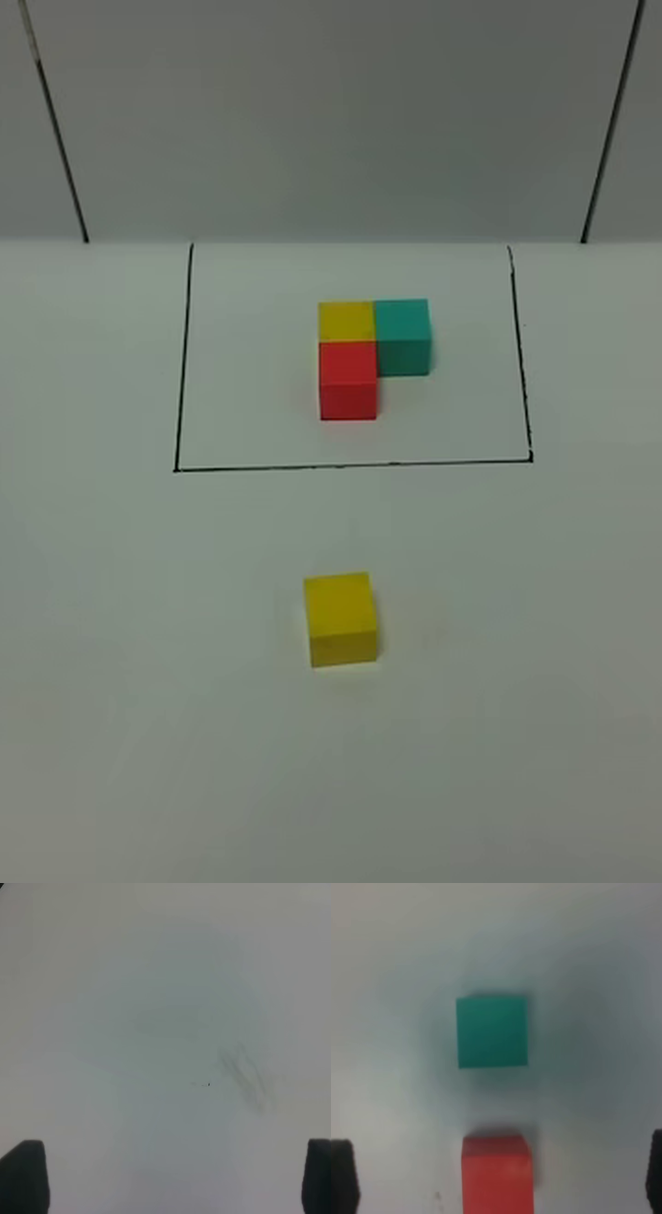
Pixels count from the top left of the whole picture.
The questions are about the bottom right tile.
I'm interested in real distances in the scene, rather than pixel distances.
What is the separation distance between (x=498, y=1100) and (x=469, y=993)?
8.5 cm

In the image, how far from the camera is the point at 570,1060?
0.883ft

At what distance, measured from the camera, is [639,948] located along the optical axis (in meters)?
0.27

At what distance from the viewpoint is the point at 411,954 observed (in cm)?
25.3

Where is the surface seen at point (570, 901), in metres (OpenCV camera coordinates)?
(0.055, -0.111, 0.259)

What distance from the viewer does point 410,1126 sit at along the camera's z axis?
10.38 inches

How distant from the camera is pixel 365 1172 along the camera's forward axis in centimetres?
26.3

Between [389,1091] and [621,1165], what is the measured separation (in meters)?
0.19

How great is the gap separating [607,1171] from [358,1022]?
0.22m

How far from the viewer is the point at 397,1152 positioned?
26.4cm

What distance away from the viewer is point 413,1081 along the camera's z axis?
0.26 metres

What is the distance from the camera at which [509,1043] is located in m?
0.23

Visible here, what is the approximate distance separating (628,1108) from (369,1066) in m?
0.20

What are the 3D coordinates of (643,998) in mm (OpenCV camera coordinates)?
(112, -39, 270)
